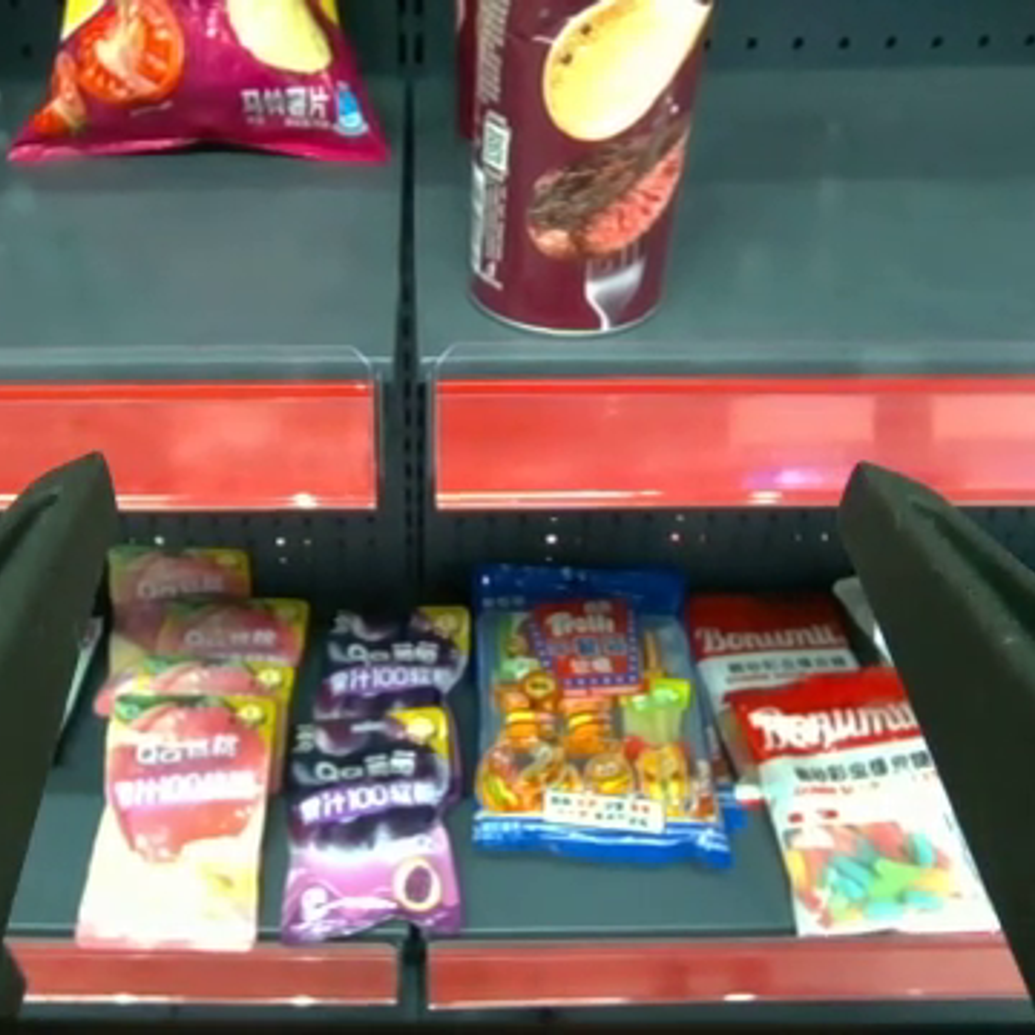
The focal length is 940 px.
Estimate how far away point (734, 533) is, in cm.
74.1
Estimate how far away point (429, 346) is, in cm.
29.3
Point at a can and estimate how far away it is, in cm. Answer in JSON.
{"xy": [590, 61], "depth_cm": 24.5}
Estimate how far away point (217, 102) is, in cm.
39.1
